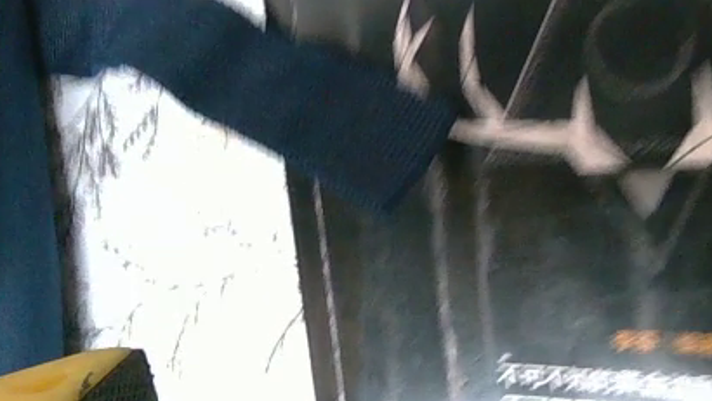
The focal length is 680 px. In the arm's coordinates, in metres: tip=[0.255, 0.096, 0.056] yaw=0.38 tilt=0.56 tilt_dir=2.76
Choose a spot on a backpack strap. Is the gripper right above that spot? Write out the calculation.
Backpack strap: at (261, 92)
Spot straight below the gripper: (527, 297)
Error right in the image ≈ -0.053 m
Error up in the image ≈ 0.038 m
Image right, in the arm's axes = (cos(yaw), sin(yaw)) = (cos(0.38), sin(0.38)) = (0.929, 0.371)
Image up, in the arm's axes = (-sin(yaw), cos(yaw)) = (-0.371, 0.929)
Move = error right × image right + error up × image up = -0.053 × (0.929, 0.371) + 0.038 × (-0.371, 0.929) = (-0.063, 0.016) m
New position = tip + move = (0.255, 0.096) + (-0.063, 0.016) = (0.192, 0.112) m
Distance to move = √((-0.063)² + 0.016²) = 0.065 m
Lined up (within 0.02 m)? 0.065 ≥ 0.02, so no
